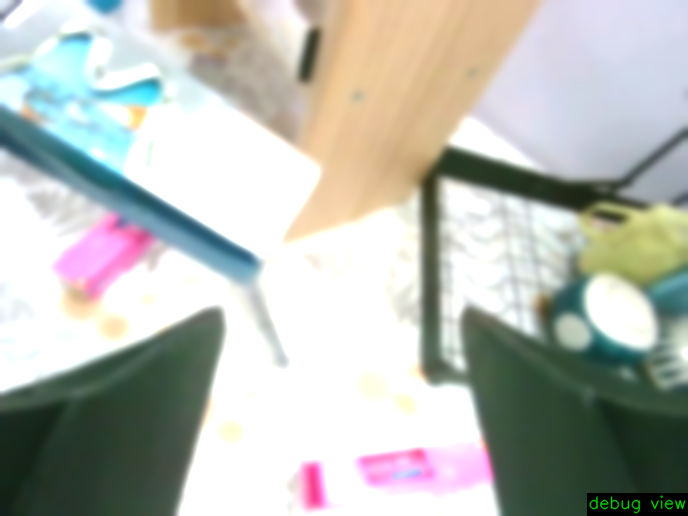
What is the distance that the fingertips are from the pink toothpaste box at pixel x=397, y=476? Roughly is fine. 28 centimetres
